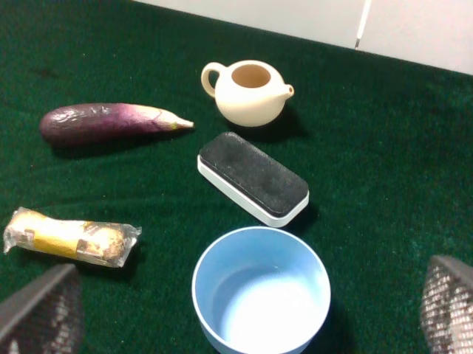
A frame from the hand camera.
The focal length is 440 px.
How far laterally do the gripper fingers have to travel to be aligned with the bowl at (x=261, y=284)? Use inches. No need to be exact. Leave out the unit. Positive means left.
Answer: -1
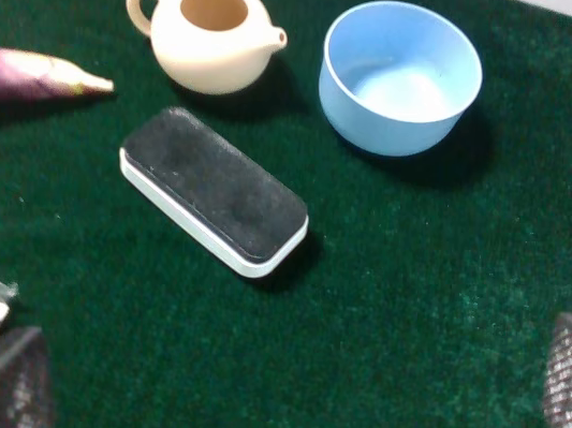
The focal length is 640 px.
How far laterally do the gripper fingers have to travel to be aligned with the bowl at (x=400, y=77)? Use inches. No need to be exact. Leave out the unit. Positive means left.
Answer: -4
